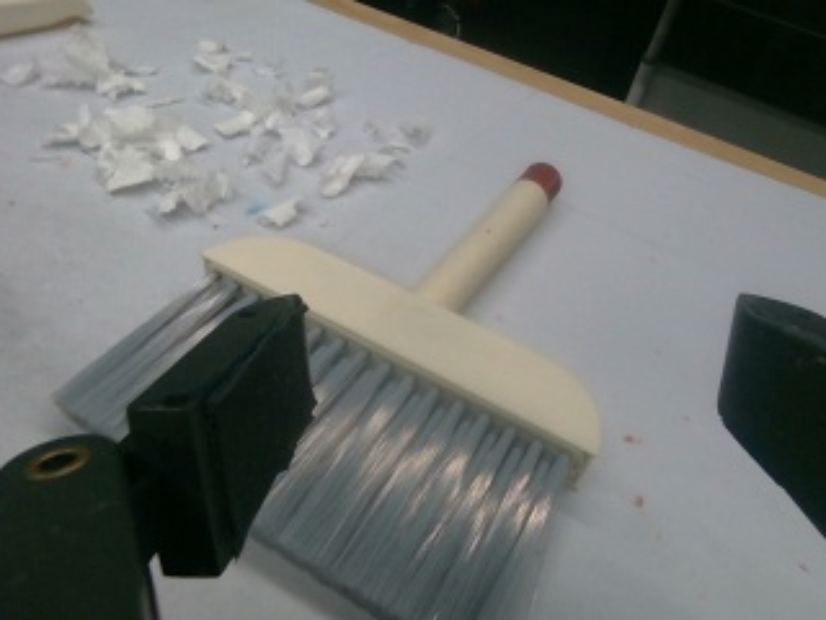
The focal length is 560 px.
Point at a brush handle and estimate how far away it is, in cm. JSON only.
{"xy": [504, 226], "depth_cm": 27.6}
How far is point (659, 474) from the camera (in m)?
0.21
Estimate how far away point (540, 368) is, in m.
0.20
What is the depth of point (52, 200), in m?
0.25
